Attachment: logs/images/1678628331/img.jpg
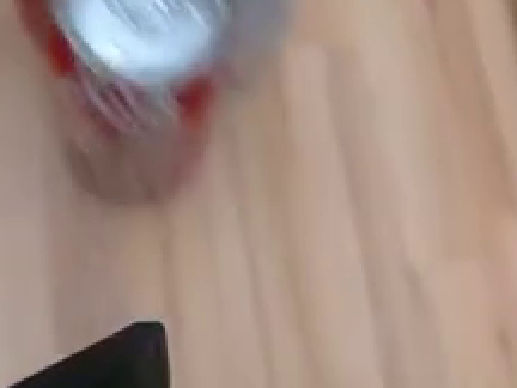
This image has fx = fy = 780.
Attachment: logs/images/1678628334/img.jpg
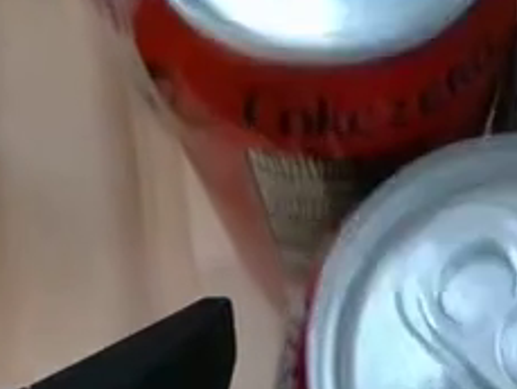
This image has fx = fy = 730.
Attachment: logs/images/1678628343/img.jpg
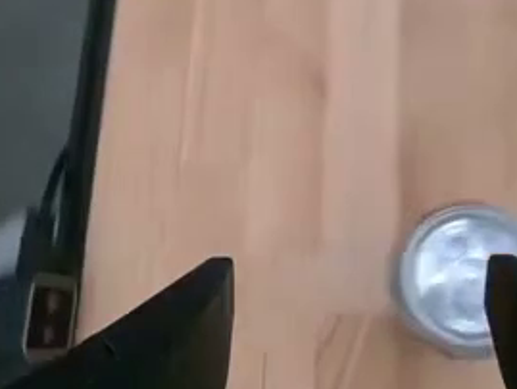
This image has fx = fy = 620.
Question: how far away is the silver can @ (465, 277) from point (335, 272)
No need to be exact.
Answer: 13 cm

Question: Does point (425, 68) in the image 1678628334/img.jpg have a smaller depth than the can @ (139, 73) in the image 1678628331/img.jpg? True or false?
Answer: true

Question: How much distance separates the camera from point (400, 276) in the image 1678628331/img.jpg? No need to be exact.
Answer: 38 cm

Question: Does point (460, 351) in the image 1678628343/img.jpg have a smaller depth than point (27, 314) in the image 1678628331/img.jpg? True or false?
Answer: true

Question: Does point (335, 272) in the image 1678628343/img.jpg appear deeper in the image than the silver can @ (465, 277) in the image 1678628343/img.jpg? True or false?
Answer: true

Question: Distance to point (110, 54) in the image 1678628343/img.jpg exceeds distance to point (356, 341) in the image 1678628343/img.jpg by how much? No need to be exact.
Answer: 8 cm

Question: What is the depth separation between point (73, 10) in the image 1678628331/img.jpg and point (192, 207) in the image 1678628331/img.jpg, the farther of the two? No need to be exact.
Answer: 11 cm

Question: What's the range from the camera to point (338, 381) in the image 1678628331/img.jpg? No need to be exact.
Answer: 36 cm

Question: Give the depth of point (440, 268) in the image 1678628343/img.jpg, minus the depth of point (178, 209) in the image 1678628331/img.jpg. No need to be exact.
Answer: -14 cm

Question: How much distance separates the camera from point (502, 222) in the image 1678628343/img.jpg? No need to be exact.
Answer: 24 cm

